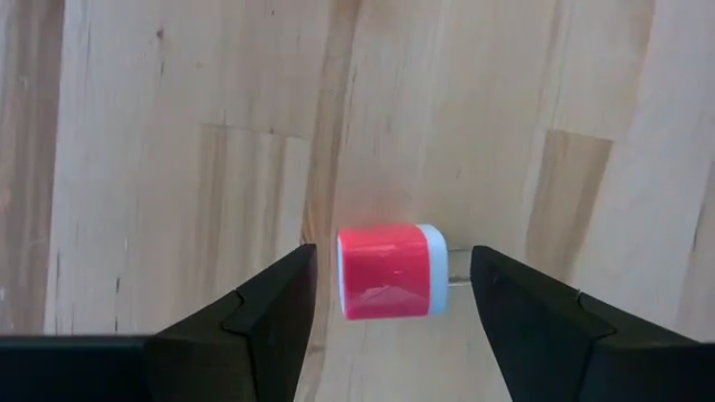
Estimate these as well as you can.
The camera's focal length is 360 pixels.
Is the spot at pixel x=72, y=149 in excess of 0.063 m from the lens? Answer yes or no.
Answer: yes
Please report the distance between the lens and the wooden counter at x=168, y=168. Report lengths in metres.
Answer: Somewhere near 0.130 m.
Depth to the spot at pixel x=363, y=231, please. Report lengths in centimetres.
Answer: The depth is 13.1 cm.
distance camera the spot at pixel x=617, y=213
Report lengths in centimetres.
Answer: 15.9 cm, roughly.
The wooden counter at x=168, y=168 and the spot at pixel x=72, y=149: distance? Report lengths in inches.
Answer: Around 1.3 in, point to point.
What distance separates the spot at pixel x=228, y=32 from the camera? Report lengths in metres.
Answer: Close to 0.128 m.
